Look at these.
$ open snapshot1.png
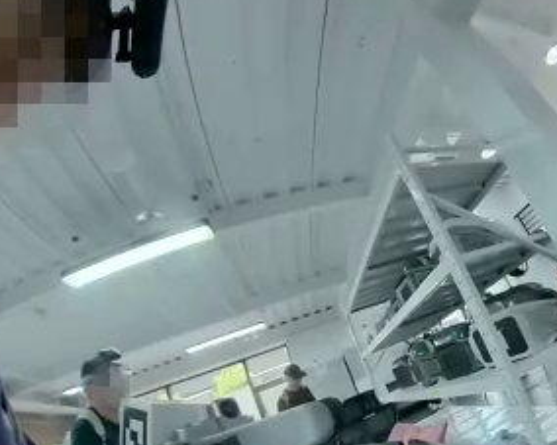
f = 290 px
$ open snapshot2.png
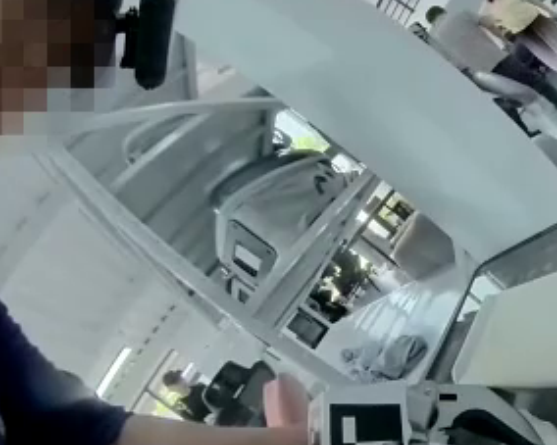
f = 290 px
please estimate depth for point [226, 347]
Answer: roughly 4.39 m
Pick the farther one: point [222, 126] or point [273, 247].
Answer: point [222, 126]
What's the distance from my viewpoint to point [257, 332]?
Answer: roughly 0.53 m
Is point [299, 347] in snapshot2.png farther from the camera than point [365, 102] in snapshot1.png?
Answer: no
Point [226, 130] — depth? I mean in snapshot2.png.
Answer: roughly 0.90 m
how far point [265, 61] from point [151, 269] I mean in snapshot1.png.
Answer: roughly 2.05 m
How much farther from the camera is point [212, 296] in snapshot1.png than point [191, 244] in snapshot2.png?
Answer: 2.36 m
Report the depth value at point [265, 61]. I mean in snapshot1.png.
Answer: roughly 1.58 m
